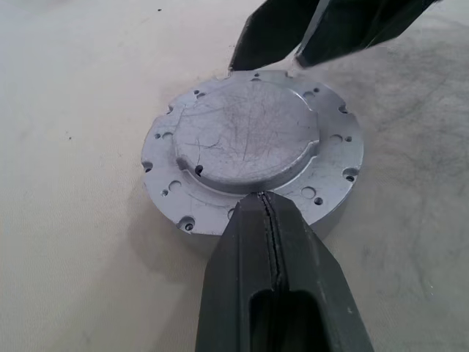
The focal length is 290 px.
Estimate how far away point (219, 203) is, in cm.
10.8
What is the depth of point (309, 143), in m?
0.113
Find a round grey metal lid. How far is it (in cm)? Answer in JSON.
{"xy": [251, 131], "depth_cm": 12.2}
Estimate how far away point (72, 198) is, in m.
0.164
